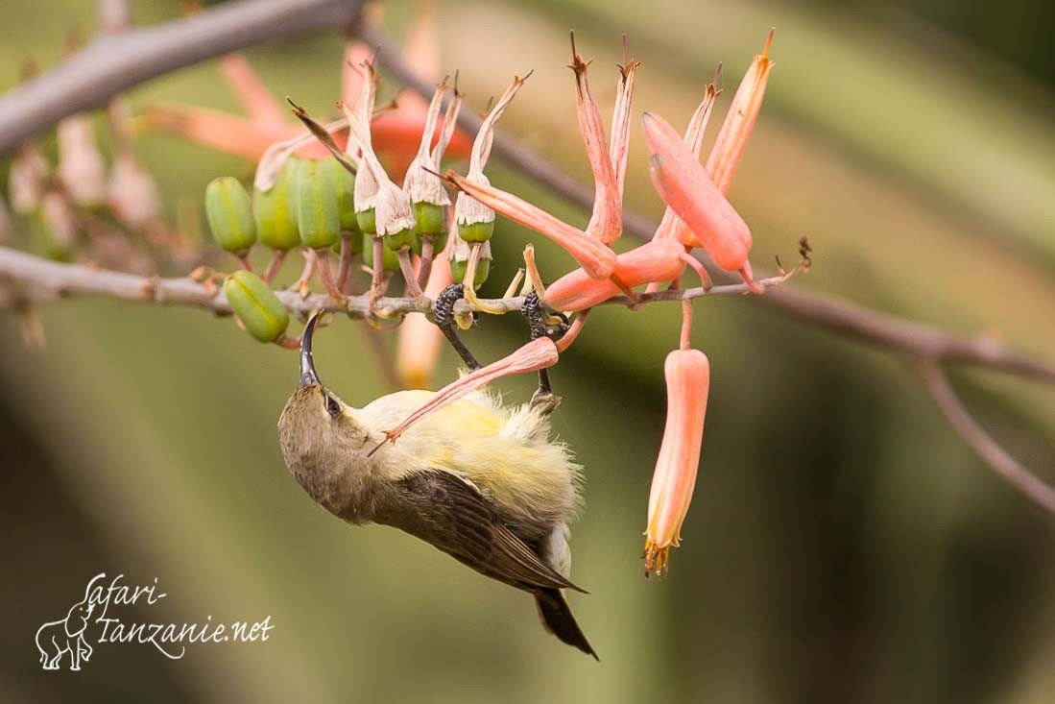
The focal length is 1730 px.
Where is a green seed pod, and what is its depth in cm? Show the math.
Location: (278, 210)
Edges: (274, 248), (286, 161)
Size in pixels = sqrt((286 - 274)**2 + (248 - 161)**2) = 88 px
Actual size ~ 1.6 cm
Depth = focal length * actual size / size in pixels = 1730 * 1.6 / 88 = 31.5 cm
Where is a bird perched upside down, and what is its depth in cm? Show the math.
Location: (446, 481)
Edges: (288, 402), (566, 542)
Size in pixels = sqrt((566 - 288)**2 + (542 - 402)**2) = 311 px
Actual size ~ 6.9 cm
Depth = focal length * actual size / size in pixels = 1730 * 6.9 / 311 = 38.4 cm
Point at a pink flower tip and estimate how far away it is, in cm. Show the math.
Location: (678, 455)
Edges: (659, 575), (694, 350)
Size in pixels = sqrt((694 - 659)**2 + (575 - 350)**2) = 228 px
Actual size ~ 3.7 cm
Depth = focal length * actual size / size in pixels = 1730 * 3.7 / 228 = 28.1 cm
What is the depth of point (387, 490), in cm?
38.5
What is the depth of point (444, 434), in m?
0.386
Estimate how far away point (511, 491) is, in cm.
39.2
